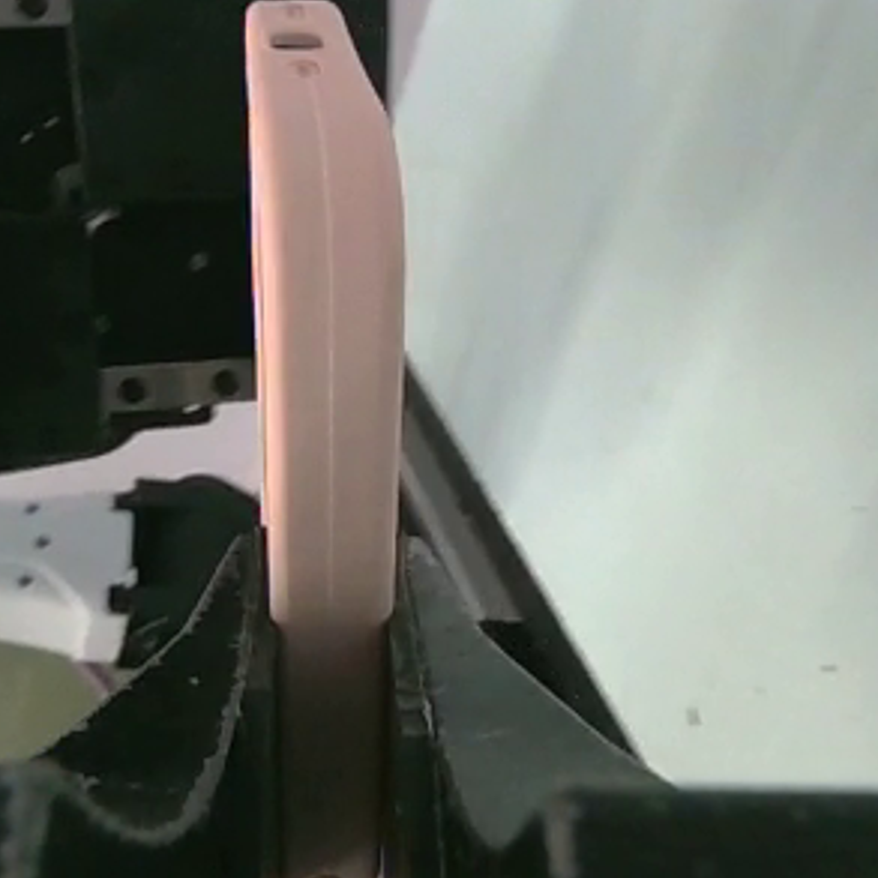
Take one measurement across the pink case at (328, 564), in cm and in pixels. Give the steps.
True size ≈ 1.2 cm
Edge pixels: (269, 566), (397, 562)
Size in pixels = √((397 − 269)² + (566 − 562)²) = 128 px
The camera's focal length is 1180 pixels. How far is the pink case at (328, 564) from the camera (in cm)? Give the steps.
Depth = focal length × true size / size in pixels = 1180 × 1.2 / 128 = 11.1 cm
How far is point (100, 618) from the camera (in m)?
0.493
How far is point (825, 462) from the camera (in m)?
0.326
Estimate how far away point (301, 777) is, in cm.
11.6
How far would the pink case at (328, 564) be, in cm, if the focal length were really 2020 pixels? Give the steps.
Depth = focal length × true size / size in pixels = 2020 × 1.2 / 128 = 18.9 cm
